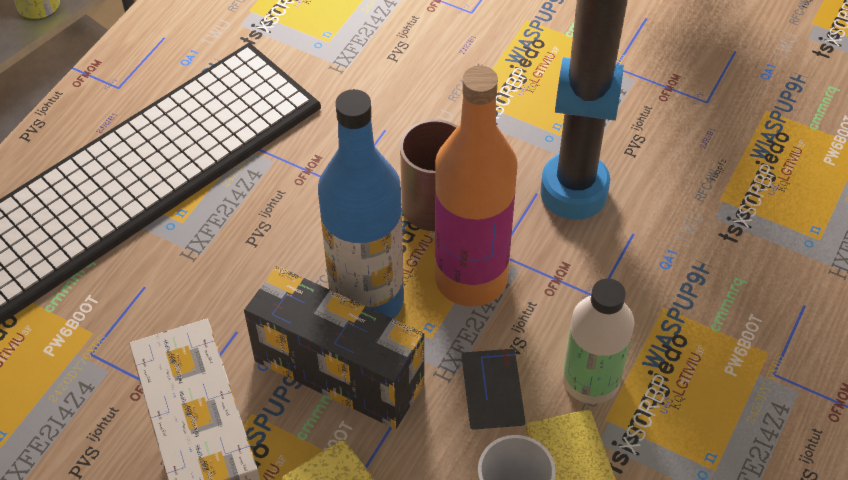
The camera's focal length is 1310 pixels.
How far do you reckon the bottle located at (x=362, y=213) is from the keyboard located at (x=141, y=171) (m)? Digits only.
0.36
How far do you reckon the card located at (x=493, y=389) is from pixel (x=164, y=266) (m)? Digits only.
0.37
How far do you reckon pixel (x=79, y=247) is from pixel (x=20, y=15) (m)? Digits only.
0.98
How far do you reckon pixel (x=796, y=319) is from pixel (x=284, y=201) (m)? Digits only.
0.55
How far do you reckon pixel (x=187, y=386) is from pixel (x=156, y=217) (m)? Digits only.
0.39
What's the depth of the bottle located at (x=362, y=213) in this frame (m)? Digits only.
1.17
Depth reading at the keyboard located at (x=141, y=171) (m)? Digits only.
1.42
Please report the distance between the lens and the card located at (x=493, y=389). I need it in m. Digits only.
1.28
